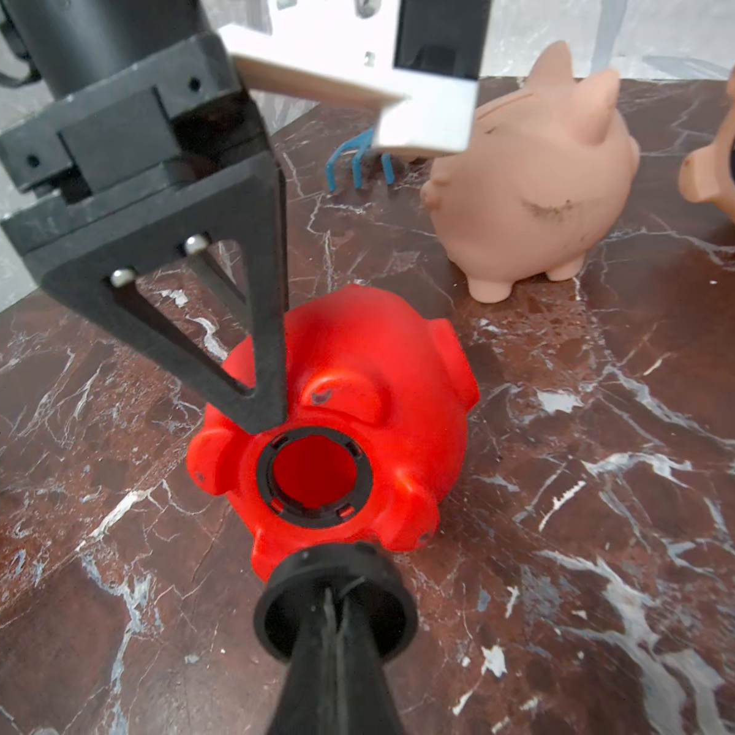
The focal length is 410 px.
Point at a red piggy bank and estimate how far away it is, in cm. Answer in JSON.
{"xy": [350, 473], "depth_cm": 16.3}
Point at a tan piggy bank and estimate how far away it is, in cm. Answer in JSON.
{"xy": [525, 200], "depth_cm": 22.5}
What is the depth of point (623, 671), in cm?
15.2
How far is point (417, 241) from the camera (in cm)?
35.1
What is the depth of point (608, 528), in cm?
18.1
